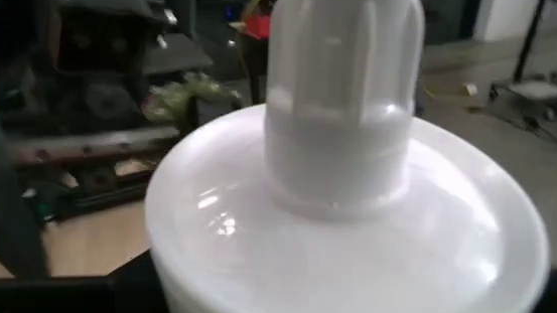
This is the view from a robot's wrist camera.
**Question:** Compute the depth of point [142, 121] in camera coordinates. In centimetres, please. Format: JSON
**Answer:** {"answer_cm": 19.3}

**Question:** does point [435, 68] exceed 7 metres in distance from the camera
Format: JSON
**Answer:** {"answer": false}

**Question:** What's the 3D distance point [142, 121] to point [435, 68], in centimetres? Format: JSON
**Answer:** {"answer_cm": 423.2}

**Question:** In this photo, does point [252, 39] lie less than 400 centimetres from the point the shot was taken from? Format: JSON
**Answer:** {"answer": true}

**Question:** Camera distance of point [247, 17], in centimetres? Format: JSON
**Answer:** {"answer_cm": 229.5}

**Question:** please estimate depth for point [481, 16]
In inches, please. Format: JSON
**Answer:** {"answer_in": 174.5}

